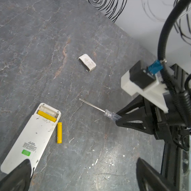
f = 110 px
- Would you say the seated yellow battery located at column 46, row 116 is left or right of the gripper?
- left
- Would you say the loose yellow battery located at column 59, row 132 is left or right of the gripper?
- left
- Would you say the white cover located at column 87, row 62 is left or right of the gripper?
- right
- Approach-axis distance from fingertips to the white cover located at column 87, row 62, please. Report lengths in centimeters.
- 31.5 cm
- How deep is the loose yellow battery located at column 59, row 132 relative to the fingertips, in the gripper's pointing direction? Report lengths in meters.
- 0.135 m
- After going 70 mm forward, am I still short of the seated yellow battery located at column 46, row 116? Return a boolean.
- true
